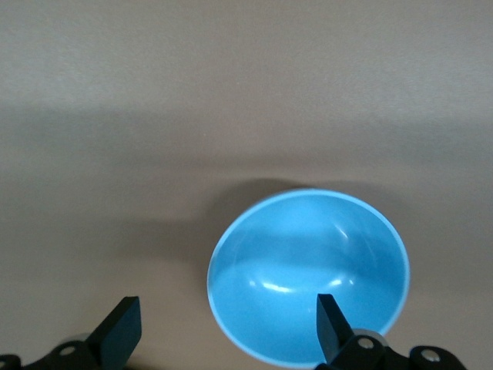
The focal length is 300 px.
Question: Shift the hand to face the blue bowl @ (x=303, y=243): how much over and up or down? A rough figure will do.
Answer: Right by 55 millimetres / up by 10 millimetres

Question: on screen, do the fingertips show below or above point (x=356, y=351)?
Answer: Above

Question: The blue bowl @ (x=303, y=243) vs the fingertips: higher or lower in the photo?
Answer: Higher

